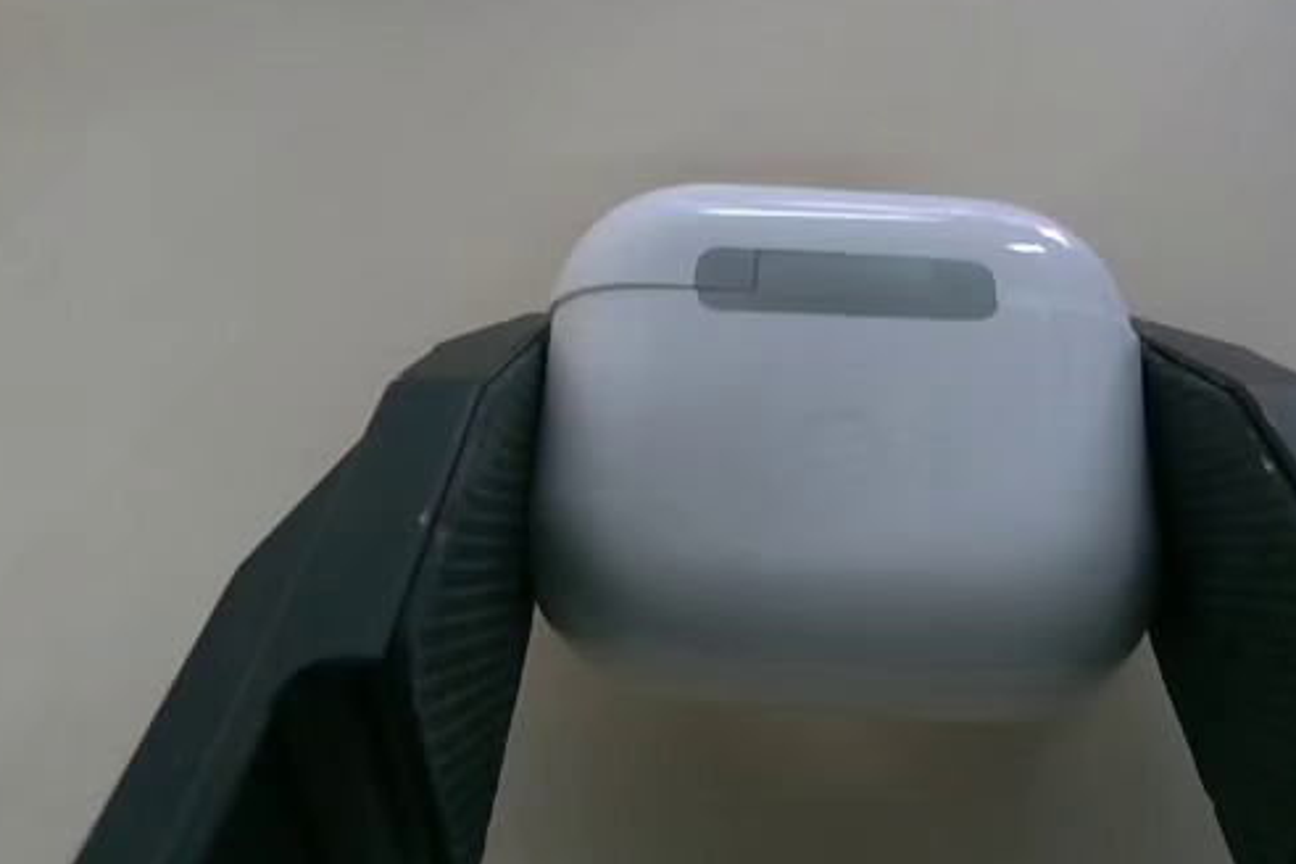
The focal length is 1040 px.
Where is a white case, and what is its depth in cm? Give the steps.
Position in the image: (846, 464)
Edge pixels: (542, 429), (1144, 471)
Span in the image = √((1144 − 542)² + (471 − 429)²) = 603 px
Actual span ≈ 4.9 cm
Distance = focal length × actual span ÷ span in the image = 1040 × 4.9 ÷ 603 = 8.5 cm
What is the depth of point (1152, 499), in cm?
8.5
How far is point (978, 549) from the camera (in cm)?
7.8
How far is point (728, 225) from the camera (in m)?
0.087
